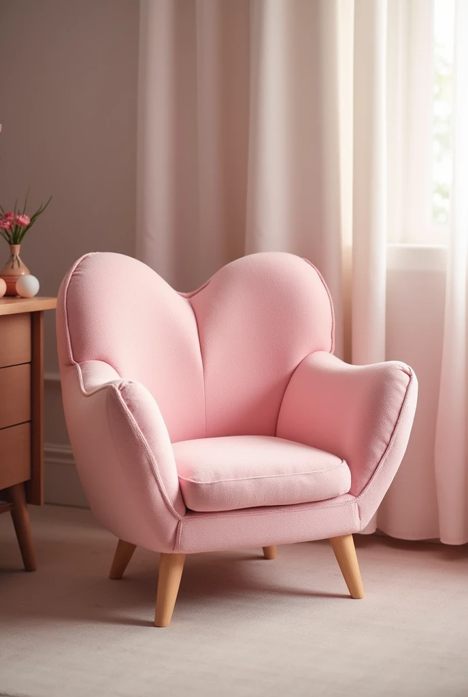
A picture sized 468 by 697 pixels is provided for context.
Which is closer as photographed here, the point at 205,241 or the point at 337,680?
the point at 337,680

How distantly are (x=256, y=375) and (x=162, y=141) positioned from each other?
935 millimetres

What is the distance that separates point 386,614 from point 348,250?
1231 millimetres

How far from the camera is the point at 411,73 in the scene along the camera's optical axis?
268 cm

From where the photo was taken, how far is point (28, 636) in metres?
1.99

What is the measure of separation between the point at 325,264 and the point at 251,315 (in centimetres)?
38

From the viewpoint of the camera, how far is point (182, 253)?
9.59 feet

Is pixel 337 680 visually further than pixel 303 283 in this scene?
No

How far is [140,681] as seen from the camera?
5.82 feet

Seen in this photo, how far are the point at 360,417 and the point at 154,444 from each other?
1.80 ft

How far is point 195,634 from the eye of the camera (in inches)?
78.9

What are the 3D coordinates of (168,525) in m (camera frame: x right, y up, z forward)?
(-0.16, -0.42, 1.95)

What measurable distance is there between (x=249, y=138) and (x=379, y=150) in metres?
0.43

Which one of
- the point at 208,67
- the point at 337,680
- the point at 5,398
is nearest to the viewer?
the point at 337,680

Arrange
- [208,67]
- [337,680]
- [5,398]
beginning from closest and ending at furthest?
[337,680] < [5,398] < [208,67]

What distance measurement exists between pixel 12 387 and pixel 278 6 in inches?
57.8

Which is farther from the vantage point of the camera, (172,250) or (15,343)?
(172,250)

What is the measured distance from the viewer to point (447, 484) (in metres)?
2.59

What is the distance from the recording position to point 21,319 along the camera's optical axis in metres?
2.37

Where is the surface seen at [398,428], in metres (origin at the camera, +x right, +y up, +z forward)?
(0.42, -0.20, 2.10)

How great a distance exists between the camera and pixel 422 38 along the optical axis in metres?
2.65

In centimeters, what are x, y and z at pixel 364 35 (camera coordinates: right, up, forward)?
(41, 98, 257)

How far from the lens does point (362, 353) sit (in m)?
2.64
